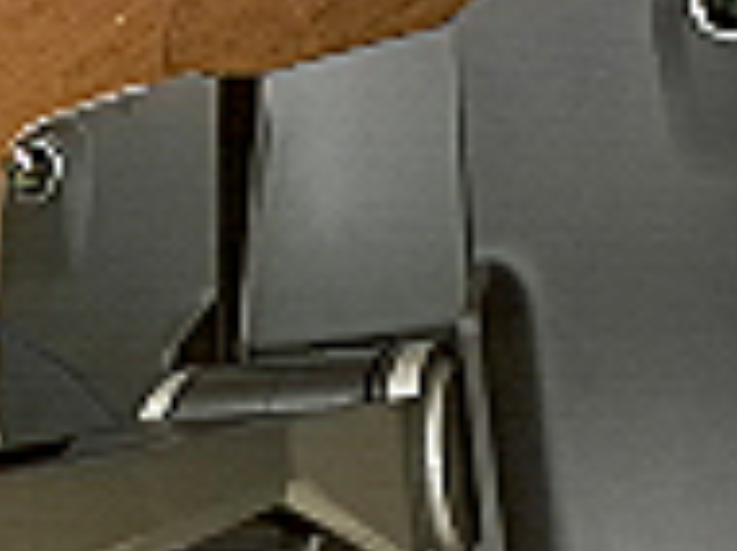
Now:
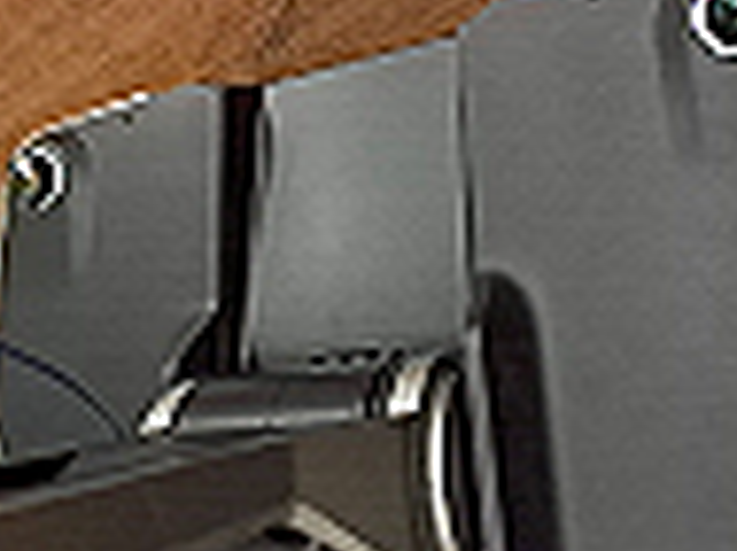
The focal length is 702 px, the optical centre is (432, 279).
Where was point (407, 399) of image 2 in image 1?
[406, 384]
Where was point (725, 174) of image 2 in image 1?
[722, 160]
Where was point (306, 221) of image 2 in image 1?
[304, 209]
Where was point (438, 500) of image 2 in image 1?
[437, 485]
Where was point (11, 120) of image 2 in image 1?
[11, 111]
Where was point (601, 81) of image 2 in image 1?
[598, 67]
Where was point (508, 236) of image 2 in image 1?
[506, 225]
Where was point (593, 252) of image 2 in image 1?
[590, 239]
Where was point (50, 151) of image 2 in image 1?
[49, 143]
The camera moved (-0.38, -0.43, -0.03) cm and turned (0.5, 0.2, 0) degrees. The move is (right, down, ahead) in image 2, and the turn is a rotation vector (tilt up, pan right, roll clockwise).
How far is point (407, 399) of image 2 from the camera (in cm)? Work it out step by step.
Same point in image 1: (406, 384)
Lens distortion: small
With the camera's turn undone = (406, 384) rotated by (-0.5, -0.2, 0) degrees = (404, 390)
Disparity in y = 390 - 399 = -9 px, too small to triangulate
Depth by eye ≈ 34.3 cm
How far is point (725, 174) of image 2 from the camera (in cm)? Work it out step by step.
Same point in image 1: (722, 160)
Lens distortion: small
With the camera's turn undone = (722, 160) rotated by (-0.5, -0.2, 0) degrees = (719, 166)
Disparity in y = 166 - 174 = -8 px, too small to triangulate
Depth by eye ≈ 40.4 cm
